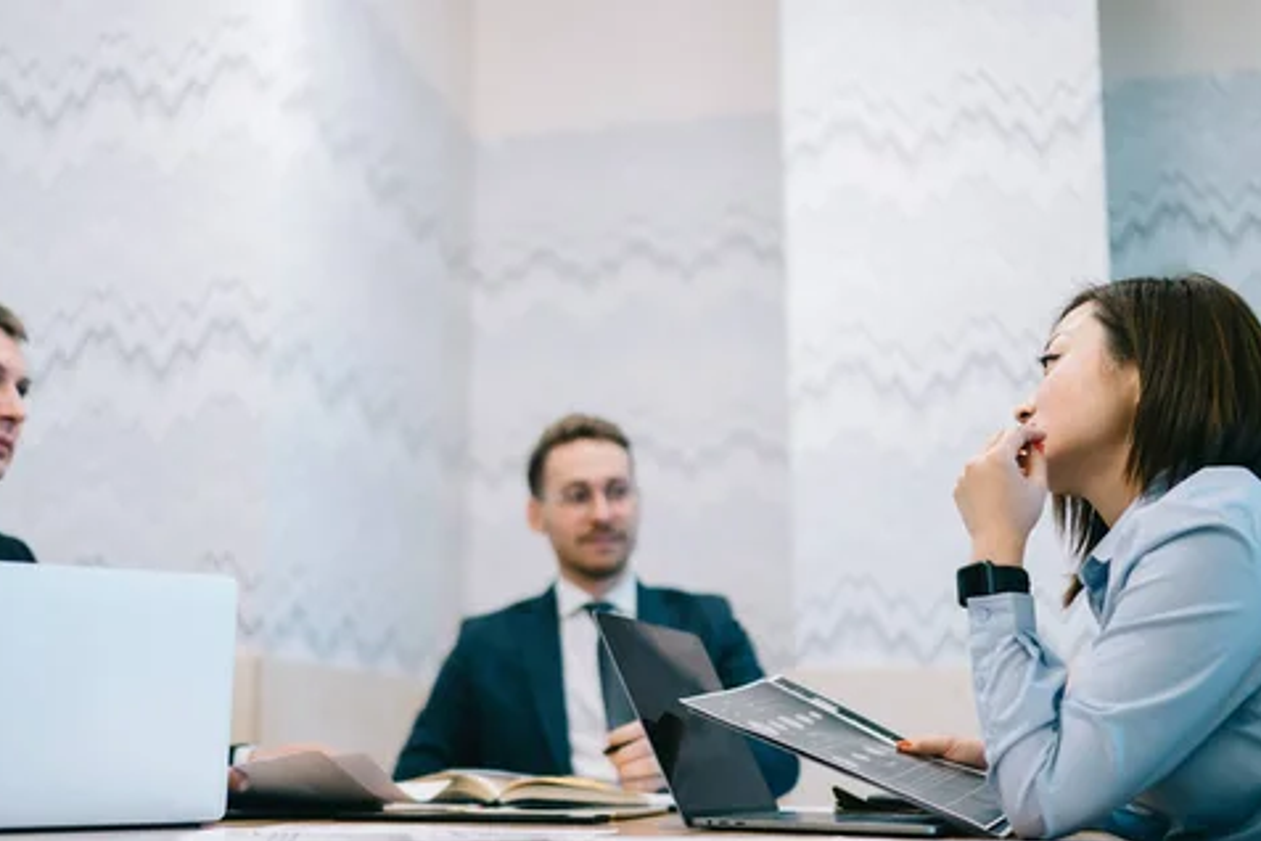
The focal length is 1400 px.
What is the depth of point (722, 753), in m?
1.30
